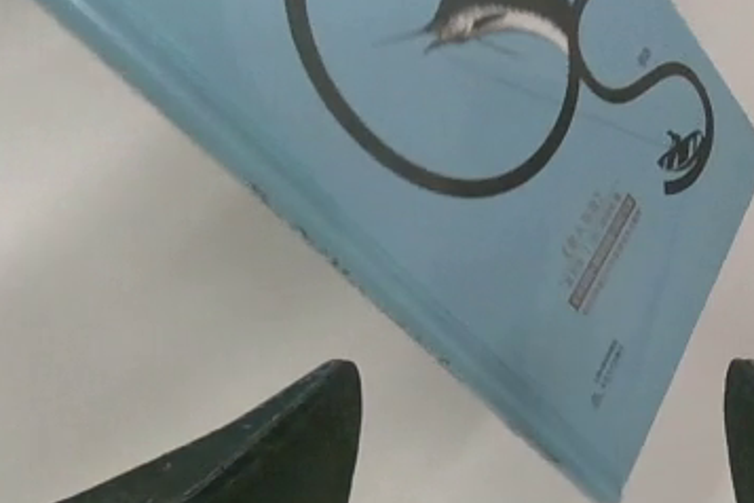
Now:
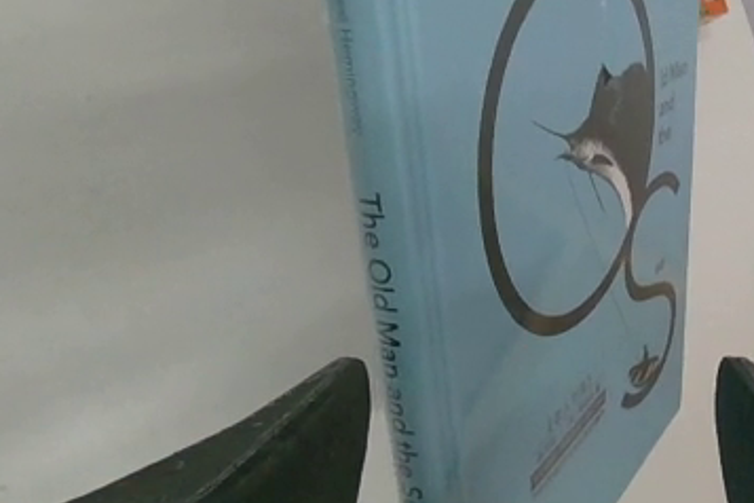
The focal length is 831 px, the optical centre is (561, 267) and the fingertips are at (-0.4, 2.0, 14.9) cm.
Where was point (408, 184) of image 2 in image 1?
[272, 168]
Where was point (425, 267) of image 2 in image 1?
[344, 225]
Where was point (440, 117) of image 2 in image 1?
[268, 103]
